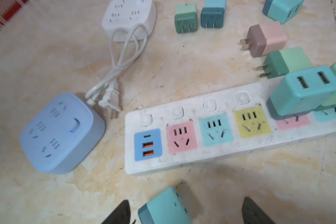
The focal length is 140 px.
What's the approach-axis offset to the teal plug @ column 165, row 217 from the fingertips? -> Roughly 1.2 in ahead of the tips.
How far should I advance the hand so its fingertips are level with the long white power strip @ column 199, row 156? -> Approx. 2.7 in.
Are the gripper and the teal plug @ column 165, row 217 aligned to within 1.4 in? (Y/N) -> N
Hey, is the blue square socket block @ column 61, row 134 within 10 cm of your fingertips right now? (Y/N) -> N
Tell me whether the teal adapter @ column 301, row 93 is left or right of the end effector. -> That's right.
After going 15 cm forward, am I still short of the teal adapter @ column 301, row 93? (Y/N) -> N
